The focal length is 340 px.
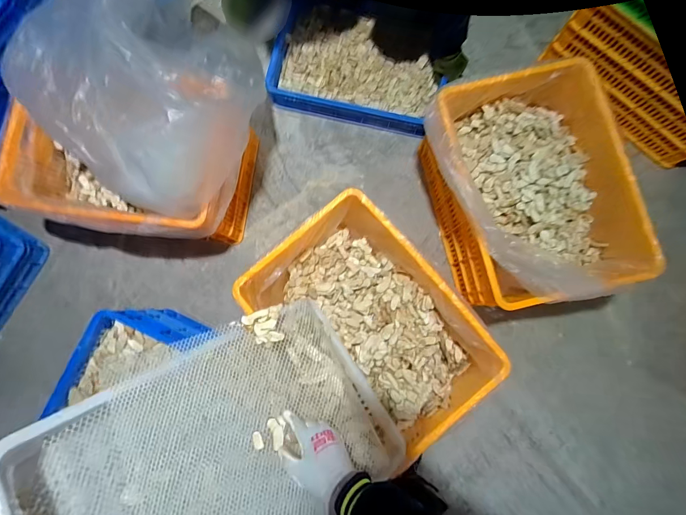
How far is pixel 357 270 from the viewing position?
36.61 inches

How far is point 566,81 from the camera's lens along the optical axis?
925mm

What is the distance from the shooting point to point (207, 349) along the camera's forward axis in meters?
0.61

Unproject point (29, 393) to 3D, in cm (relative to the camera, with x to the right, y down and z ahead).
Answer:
(-108.5, 46.9, 116.9)

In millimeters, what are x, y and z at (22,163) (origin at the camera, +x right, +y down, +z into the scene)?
(-889, -260, 938)

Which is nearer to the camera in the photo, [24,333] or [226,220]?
[226,220]

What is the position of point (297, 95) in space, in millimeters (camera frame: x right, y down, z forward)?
(-160, -561, 1172)

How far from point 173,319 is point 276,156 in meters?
0.64

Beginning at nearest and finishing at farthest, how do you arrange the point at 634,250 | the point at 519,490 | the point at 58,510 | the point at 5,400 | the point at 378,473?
the point at 58,510, the point at 378,473, the point at 634,250, the point at 519,490, the point at 5,400

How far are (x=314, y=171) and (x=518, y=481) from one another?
116.5 centimetres

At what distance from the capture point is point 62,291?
119.7 cm

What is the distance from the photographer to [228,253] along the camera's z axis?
115.6cm

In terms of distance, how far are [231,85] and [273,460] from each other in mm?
868

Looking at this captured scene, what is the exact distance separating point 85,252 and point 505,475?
1.60m

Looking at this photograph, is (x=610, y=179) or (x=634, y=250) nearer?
(x=634, y=250)

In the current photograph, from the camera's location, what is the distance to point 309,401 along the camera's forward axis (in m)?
0.65

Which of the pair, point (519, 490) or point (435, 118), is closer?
point (435, 118)

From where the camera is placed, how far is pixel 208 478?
0.57 metres

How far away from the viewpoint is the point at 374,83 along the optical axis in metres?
1.17

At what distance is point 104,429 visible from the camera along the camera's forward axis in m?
0.53

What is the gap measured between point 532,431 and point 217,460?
94.2 cm

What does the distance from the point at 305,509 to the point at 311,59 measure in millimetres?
1266

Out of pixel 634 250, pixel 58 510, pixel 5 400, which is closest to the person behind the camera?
pixel 58 510
